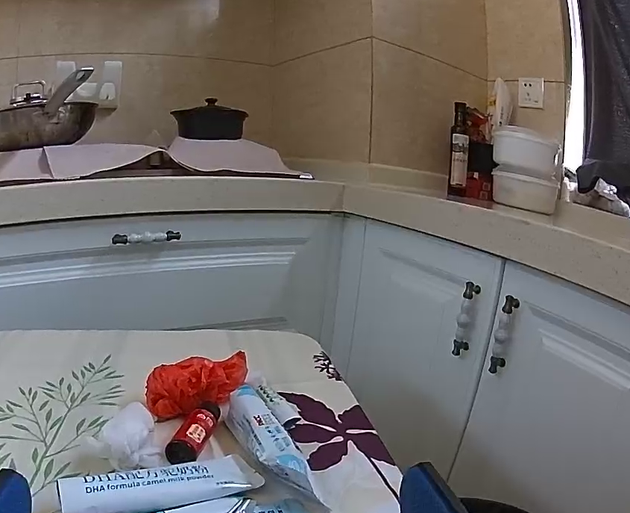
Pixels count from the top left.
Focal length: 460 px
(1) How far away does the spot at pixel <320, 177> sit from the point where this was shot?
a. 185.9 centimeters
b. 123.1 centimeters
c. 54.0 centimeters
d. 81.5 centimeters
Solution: b
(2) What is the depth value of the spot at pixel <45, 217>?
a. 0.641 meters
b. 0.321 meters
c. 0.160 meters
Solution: a
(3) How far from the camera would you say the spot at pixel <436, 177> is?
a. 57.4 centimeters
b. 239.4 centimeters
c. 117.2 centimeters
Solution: c
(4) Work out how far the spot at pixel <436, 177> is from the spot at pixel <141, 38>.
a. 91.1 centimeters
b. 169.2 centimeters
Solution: a
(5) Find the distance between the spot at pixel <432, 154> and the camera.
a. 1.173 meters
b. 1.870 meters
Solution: a
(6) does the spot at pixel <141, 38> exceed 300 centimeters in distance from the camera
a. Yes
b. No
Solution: b
